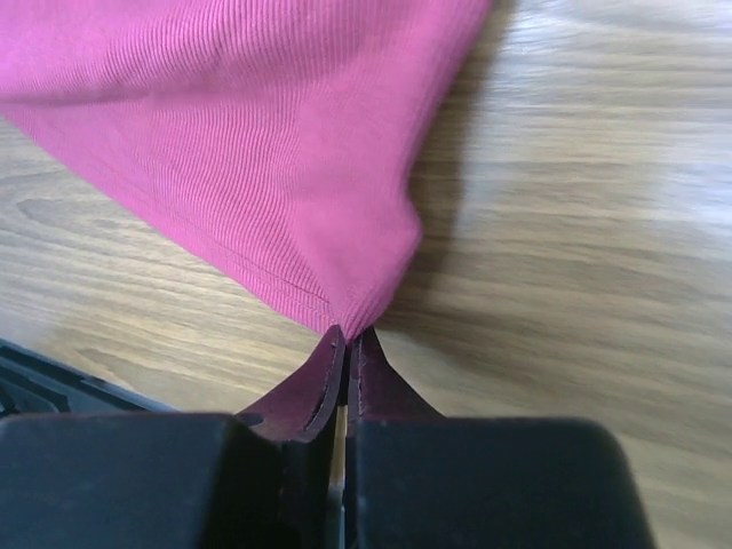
Depth ordering question: the spot at (125, 135) in front of the spot at (36, 326) relative to the camera? Return JSON. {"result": true}
Depth reading at the spot at (126, 20) (millimetres)? Return JSON. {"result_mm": 150}
Is it more than 300 mm from the camera to the spot at (413, 112)? Return JSON. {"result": false}
Can you tell if the spot at (566, 368) is more than 70 mm away from the camera? Return JSON. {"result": true}
